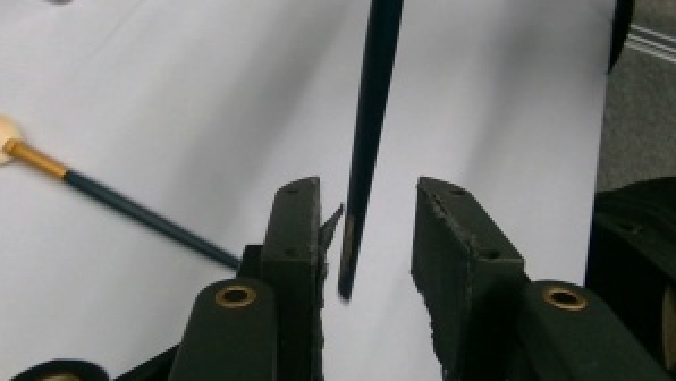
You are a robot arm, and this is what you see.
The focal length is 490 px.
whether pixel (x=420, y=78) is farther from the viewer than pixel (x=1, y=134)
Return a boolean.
True
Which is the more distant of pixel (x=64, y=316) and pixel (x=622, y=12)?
Pixel (x=622, y=12)
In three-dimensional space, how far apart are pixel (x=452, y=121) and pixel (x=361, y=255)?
0.095 m
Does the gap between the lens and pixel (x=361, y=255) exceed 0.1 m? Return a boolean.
True
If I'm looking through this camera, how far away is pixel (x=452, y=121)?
0.272 m
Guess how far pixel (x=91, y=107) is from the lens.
0.254 m
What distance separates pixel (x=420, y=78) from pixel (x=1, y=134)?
0.219 m
